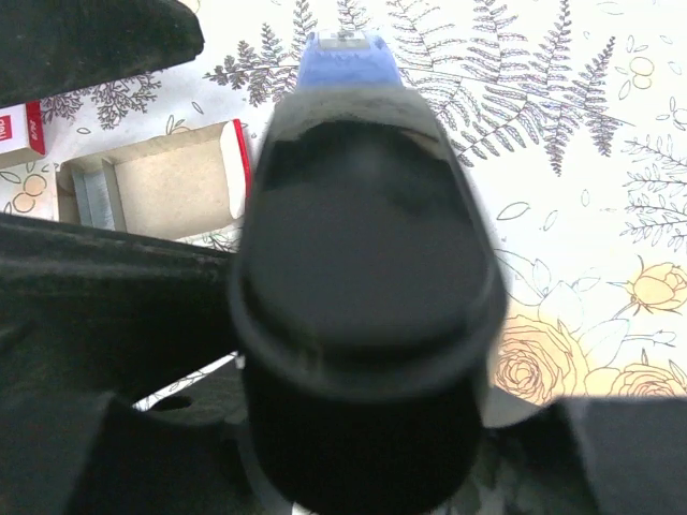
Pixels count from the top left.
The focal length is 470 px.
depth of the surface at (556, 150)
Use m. roughly 0.169 m
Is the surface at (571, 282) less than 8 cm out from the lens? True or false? false
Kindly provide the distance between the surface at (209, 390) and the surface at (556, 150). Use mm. roughly 147 mm
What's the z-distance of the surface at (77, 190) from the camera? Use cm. roughly 17.1 cm
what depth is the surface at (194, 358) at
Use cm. roughly 7.0 cm
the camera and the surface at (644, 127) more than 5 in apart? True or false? true
